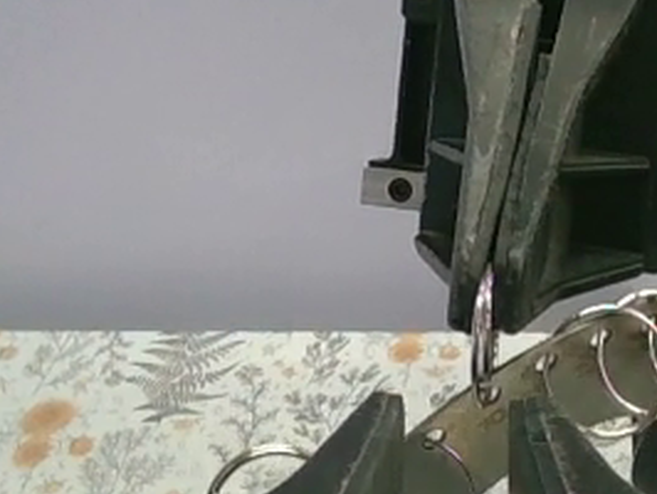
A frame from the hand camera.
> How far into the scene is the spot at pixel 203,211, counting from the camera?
around 89.2 cm
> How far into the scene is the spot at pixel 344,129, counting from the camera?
around 81.6 cm
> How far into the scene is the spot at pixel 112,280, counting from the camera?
around 95.9 cm
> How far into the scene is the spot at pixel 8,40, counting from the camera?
around 84.6 cm
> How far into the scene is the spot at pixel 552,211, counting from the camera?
around 16.5 cm
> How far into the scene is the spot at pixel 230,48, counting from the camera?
around 80.1 cm
